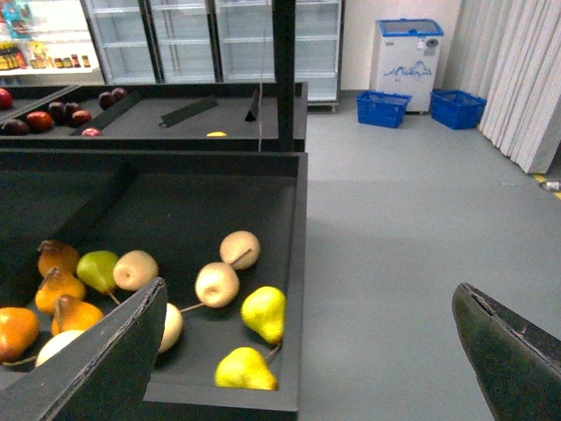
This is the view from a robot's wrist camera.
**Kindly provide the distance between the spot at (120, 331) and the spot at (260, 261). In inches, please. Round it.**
Around 26 in.

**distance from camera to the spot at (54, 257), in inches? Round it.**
Its depth is about 27 in.

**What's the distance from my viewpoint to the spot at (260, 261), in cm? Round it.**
It's about 74 cm away.

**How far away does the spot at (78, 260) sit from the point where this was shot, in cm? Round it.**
71 cm from the camera.

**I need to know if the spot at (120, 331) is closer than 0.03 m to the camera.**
no

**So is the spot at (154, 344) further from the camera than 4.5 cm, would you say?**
yes

